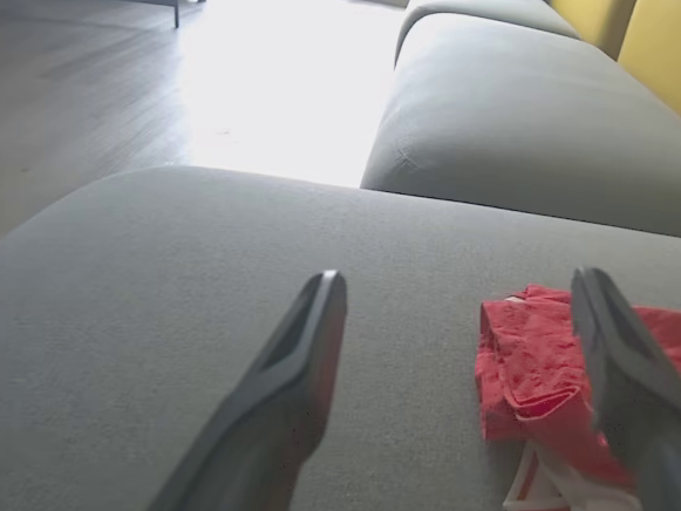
Give me the range from the camera to the point at (x=155, y=53). I need it in centimeters.
194.7 centimeters
Give me the range from the camera to the point at (x=581, y=21). I need it in centimeters.
172.3 centimeters
Give me the range from the camera to the point at (x=27, y=253). I need it in centimeters.
42.1 centimeters
Give me the range from the camera to the point at (x=666, y=136). I need it in centimeters.
78.6 centimeters
